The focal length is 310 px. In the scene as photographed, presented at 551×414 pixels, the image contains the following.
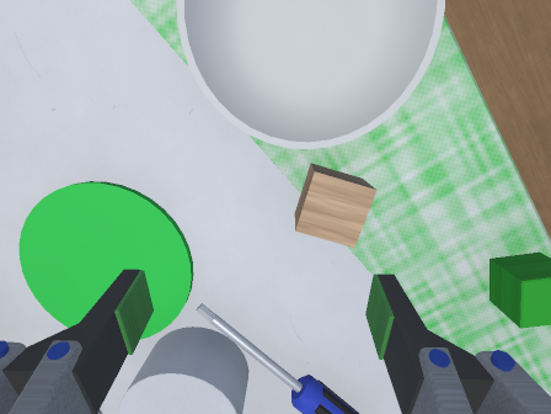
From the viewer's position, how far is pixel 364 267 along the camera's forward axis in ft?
0.541

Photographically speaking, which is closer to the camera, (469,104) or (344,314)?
(469,104)

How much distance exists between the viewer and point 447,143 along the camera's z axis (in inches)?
5.74

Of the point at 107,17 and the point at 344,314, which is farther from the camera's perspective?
the point at 344,314

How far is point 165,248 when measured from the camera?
16.3 centimetres

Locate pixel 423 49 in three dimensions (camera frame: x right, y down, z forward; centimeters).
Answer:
(5.8, -6.1, 11.8)

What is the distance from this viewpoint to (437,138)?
0.477 ft

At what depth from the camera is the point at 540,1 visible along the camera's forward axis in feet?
2.572

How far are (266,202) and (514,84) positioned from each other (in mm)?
1011

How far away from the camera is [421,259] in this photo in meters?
0.162

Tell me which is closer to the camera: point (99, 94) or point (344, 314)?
point (99, 94)

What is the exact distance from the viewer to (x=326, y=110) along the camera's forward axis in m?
0.137

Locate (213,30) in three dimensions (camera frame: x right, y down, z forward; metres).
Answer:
(-0.026, -0.074, 0.128)

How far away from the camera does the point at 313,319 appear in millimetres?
175

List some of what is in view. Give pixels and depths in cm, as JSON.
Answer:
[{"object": "coaster", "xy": [99, 247], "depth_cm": 16.5}, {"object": "cylinder", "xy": [187, 389], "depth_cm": 14.9}, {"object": "screwdriver", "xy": [305, 392], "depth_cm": 17.0}, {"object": "cube", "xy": [333, 206], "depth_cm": 12.9}, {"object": "bowl", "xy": [309, 46], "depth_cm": 13.4}]

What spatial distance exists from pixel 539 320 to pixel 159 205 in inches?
7.54

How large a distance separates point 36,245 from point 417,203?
202 millimetres

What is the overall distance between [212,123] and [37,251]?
11.9cm
